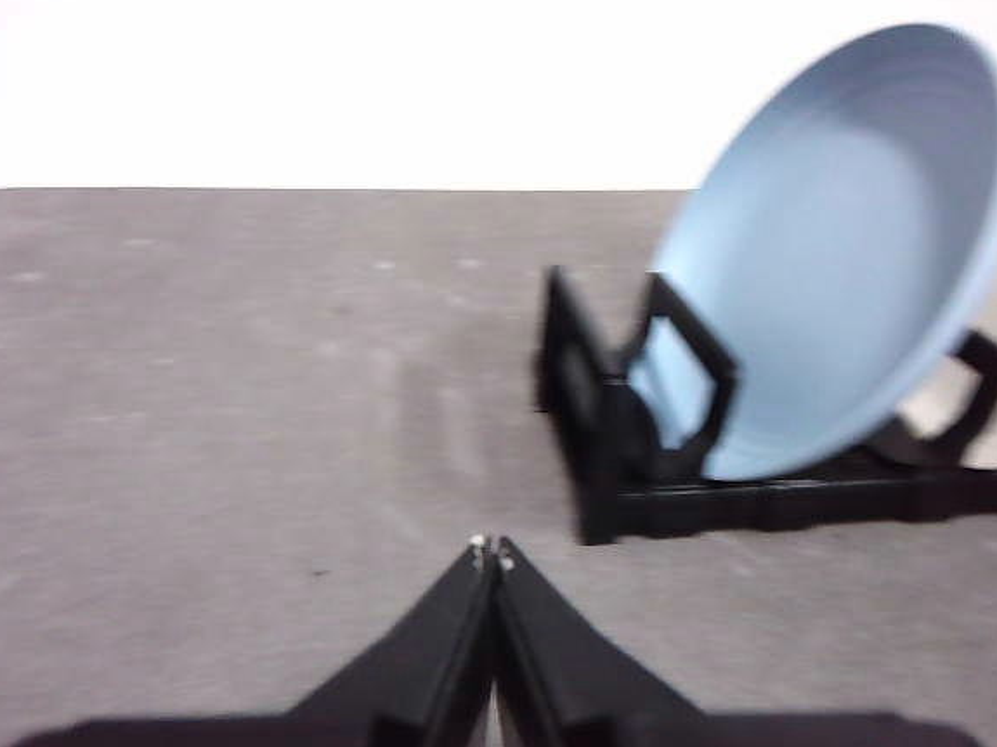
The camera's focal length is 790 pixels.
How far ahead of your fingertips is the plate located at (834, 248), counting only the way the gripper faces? Roughly 23.1 centimeters ahead of the tips.
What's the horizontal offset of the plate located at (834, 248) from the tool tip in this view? I'd say 14.9 centimeters right.
